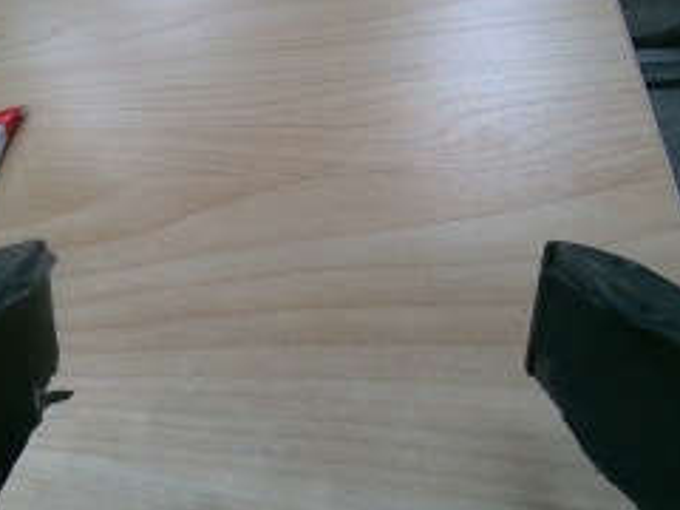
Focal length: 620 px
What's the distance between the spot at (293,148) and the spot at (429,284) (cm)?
roughly 6.3 cm

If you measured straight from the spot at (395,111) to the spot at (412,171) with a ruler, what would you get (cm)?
Straight line: 2.7 cm.

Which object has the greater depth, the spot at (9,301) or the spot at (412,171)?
The spot at (412,171) is further away.

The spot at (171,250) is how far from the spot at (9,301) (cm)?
About 8.8 cm.

